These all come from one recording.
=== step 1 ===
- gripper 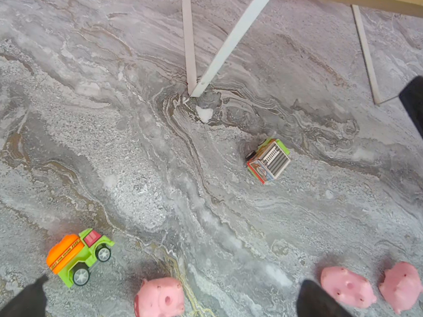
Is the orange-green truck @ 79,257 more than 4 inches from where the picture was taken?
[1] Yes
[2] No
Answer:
[1]
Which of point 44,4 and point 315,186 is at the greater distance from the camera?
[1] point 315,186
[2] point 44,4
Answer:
[1]
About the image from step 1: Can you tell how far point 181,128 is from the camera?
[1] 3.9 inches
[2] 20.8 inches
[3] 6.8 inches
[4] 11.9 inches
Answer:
[4]
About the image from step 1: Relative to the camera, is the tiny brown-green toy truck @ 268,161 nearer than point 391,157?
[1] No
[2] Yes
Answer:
[2]
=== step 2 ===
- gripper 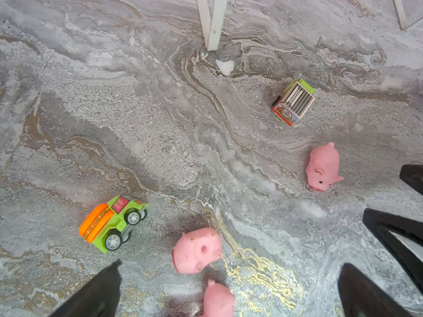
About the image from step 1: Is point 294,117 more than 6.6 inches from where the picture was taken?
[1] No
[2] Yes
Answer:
[2]
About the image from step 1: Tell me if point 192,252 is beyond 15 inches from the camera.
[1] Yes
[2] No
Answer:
[2]
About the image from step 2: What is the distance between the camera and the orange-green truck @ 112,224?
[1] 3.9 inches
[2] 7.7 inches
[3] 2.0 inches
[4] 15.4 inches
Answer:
[2]
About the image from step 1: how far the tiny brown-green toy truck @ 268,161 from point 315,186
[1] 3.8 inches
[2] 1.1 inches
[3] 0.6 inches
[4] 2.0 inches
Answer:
[1]
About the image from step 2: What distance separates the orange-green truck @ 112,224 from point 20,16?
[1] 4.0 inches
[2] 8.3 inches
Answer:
[2]
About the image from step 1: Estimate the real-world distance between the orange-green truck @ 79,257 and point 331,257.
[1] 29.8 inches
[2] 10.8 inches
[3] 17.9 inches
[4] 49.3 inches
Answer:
[2]
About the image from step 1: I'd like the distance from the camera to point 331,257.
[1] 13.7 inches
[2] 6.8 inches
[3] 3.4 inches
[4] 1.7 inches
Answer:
[1]
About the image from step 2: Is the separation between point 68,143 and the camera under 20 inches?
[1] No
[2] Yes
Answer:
[2]
